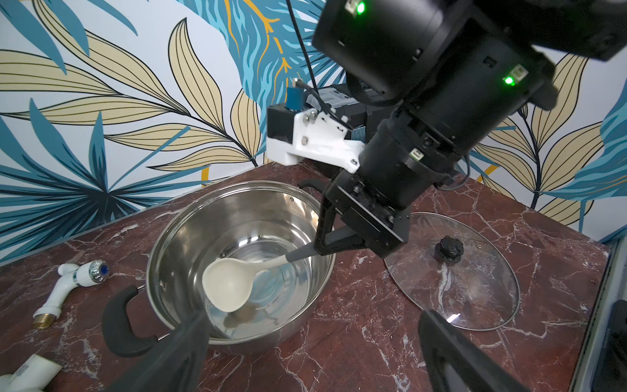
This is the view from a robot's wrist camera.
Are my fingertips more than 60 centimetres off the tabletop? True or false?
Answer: False.
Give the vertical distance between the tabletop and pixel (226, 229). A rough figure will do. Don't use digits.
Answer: Five centimetres.
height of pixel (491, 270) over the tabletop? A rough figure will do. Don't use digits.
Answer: Zero centimetres.
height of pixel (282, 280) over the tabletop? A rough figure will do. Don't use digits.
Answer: Zero centimetres.
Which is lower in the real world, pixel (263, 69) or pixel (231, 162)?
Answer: Pixel (231, 162).
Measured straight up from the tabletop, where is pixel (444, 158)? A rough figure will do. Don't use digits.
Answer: Thirty centimetres.
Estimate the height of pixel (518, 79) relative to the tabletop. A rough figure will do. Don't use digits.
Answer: Thirty-five centimetres.
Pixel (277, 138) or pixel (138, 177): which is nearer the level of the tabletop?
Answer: Pixel (138, 177).
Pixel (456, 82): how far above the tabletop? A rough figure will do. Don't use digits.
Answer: Thirty-four centimetres.
